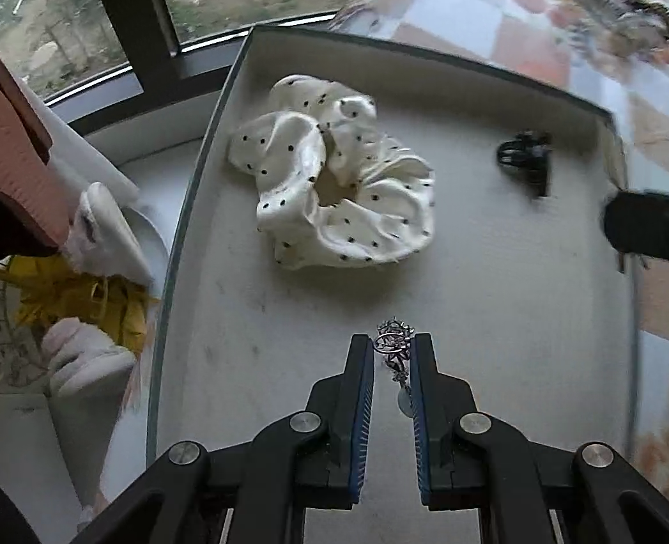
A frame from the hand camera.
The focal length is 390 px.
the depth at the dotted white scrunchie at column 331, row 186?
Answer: 0.167 m
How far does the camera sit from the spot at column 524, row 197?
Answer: 0.195 m
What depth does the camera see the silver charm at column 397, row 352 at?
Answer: 0.130 m
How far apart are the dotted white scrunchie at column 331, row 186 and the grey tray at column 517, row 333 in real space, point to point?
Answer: 0.115 m
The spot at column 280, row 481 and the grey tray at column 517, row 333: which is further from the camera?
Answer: the grey tray at column 517, row 333
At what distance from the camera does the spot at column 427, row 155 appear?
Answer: 0.196 m
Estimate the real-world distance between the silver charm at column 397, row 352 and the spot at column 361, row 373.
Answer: 0.029 m
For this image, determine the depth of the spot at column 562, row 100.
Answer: 0.181 m
